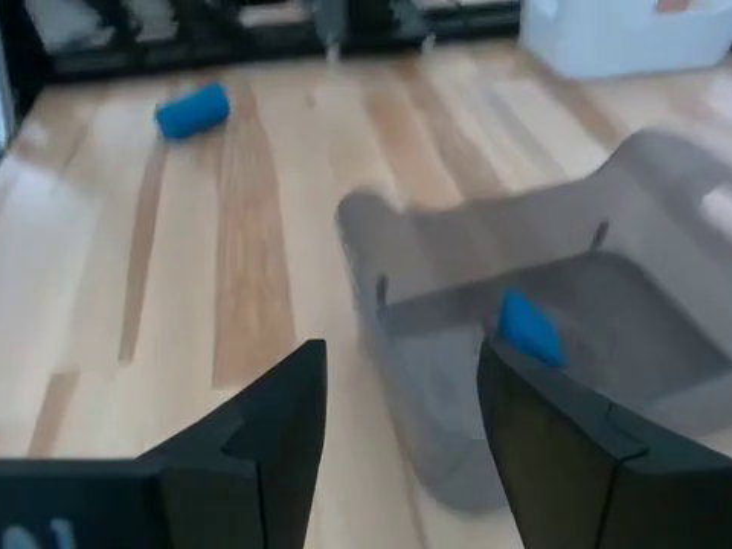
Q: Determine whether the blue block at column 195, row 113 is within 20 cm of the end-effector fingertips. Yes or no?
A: no
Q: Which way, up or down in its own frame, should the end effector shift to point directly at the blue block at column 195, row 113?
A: up
